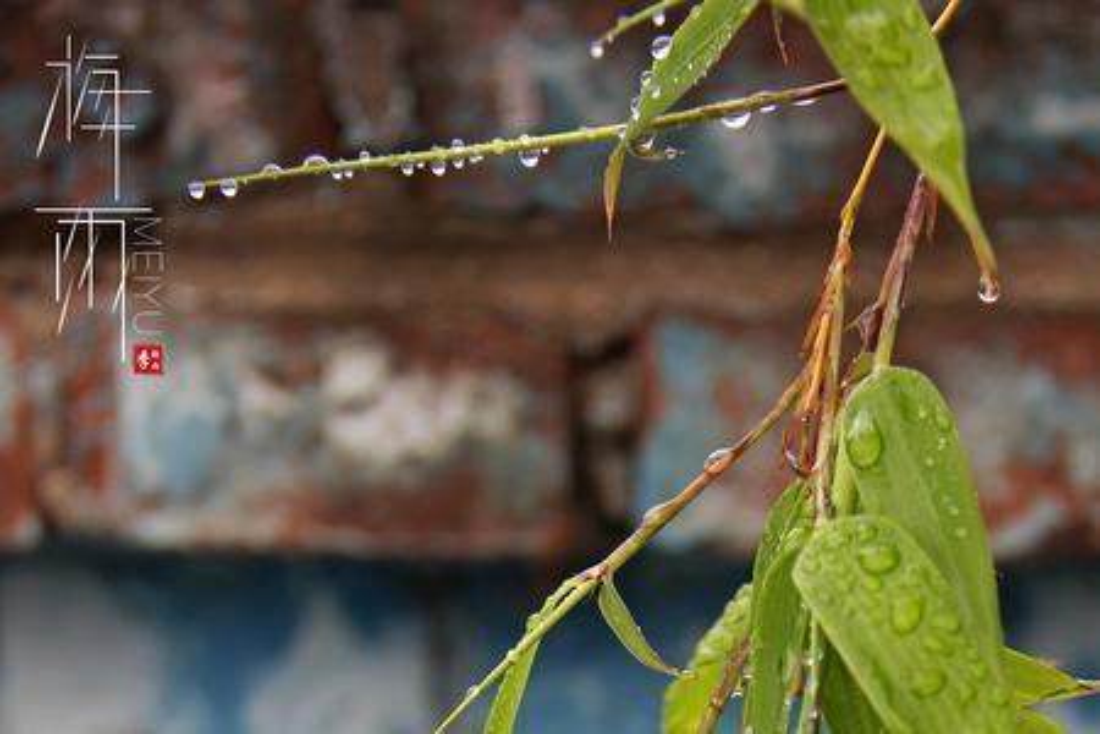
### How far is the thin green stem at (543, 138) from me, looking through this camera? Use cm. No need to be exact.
42 cm

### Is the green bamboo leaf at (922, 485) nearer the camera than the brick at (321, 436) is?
yes

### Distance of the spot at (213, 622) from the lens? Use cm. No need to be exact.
88 cm

